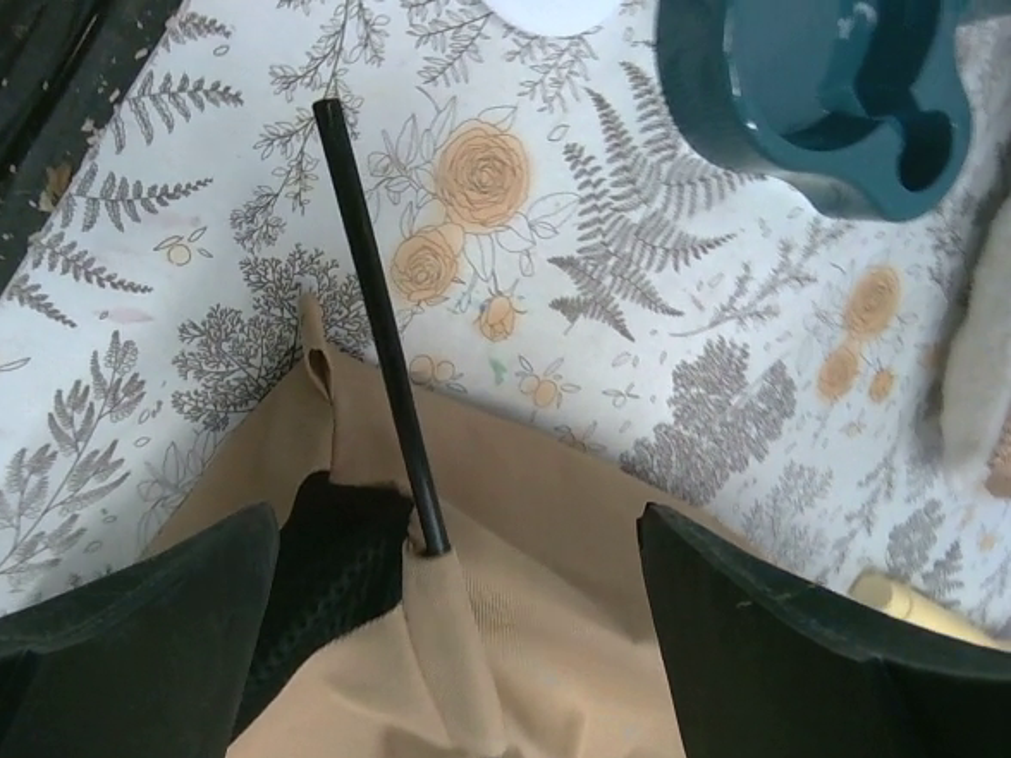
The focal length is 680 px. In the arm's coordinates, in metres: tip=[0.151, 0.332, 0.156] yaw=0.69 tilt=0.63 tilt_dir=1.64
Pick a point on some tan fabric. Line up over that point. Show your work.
Tan fabric: pixel (375, 738)
Where the gripper would land: (428, 474)
Error right in the picture ≈ -0.011 m
Error up in the picture ≈ -0.112 m
Picture right, in the arm's axes = (cos(yaw), sin(yaw)) = (cos(0.69), sin(0.69)) = (0.771, 0.637)
Picture up, in the arm's axes = (-sin(yaw), cos(yaw)) = (-0.637, 0.771)
Move = error right × picture right + error up × picture up = -0.011 × (0.771, 0.637) + (-0.112) × (-0.637, 0.771) = (0.063, -0.093) m
Goal = tip + move = (0.151, 0.332) + (0.063, -0.093) = (0.214, 0.239) m
Length of the move = √(0.063² + (-0.093)²) = 0.112 m
Lined up before the move (within 0.02 m)? 0.112 ≥ 0.02, so no
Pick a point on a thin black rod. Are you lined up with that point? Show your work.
Thin black rod: pixel (329, 110)
Where the gripper would land: (428, 474)
Error right in the picture ≈ -0.018 m
Error up in the picture ≈ 0.081 m
Picture right, in the arm's axes = (cos(yaw), sin(yaw)) = (cos(0.69), sin(0.69)) = (0.771, 0.637)
Picture up, in the arm's axes = (-sin(yaw), cos(yaw)) = (-0.637, 0.771)
Move = error right × picture right + error up × picture up = -0.018 × (0.771, 0.637) + 0.081 × (-0.637, 0.771) = (-0.065, 0.051) m
Goal = tip + move = (0.151, 0.332) + (-0.065, 0.051) = (0.086, 0.383) m
Length of the move = √((-0.065)² + 0.051²) = 0.083 m
Lined up (within 0.02 m)? 0.083 ≥ 0.02, so no
